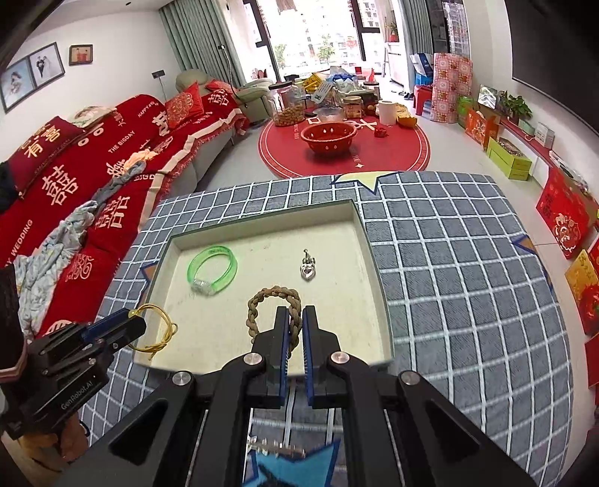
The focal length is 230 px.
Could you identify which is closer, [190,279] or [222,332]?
[222,332]

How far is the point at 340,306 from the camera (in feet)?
0.784

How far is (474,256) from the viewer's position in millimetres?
232

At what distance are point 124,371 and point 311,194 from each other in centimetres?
41.1

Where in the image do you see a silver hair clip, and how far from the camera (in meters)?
(275, 448), 0.158 meters

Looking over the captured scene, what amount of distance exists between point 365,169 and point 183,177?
1056mm

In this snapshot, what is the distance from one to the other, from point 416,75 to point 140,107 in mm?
3090

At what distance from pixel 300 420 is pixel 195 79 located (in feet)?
9.371

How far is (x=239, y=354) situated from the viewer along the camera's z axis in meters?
0.226

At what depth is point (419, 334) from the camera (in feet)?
0.652

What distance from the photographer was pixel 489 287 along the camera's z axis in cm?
20.1

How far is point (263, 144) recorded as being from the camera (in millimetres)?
858

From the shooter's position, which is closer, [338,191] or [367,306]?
[367,306]

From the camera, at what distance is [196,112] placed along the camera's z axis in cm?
158.9

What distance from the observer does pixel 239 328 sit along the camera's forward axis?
24.6 centimetres

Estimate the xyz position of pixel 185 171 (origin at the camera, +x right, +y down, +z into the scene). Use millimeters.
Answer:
(-641, -508, 1204)

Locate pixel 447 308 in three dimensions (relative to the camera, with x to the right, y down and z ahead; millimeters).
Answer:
(167, 56, 205)

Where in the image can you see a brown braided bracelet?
(258, 300)

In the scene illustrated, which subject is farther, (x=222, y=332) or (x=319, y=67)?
(x=319, y=67)
